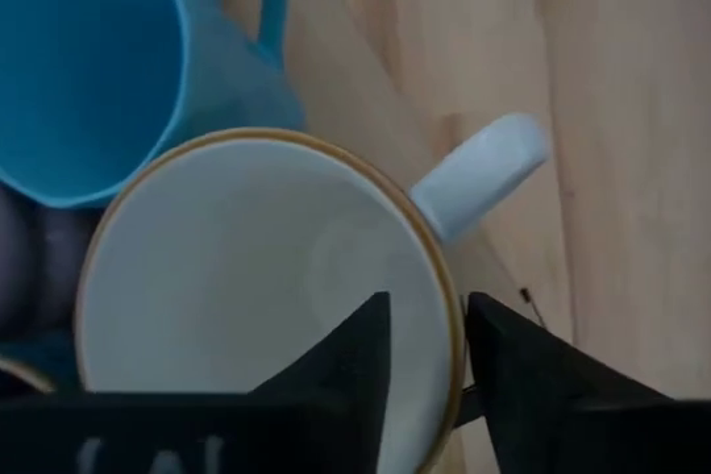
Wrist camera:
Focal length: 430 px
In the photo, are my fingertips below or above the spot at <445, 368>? above
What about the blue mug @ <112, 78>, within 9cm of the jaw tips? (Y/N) N
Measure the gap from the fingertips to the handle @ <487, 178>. 3.8cm
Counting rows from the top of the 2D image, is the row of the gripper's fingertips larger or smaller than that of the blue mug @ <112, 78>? larger
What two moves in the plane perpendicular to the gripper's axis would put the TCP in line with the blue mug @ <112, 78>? left 12.5cm and up 5.9cm
